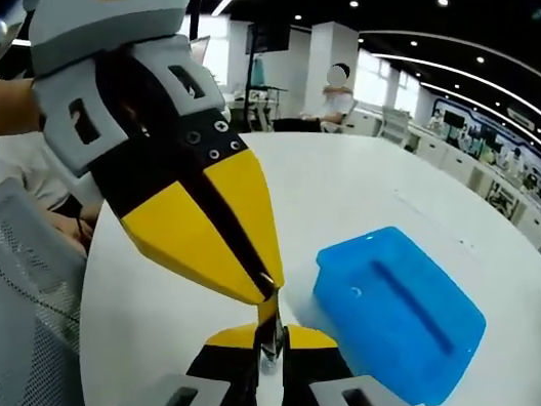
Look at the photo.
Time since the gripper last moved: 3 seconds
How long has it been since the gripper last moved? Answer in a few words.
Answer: 3 seconds
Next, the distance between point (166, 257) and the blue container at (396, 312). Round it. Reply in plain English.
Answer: They're about 23 centimetres apart.
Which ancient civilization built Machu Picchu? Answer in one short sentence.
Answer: The Inca built Machu Picchu.
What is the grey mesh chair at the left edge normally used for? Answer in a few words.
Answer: Sitting on
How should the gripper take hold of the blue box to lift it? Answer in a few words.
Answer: Gently, by its rim
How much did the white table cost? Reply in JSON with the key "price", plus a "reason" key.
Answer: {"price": null, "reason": "The photo can't show what the table cost."}
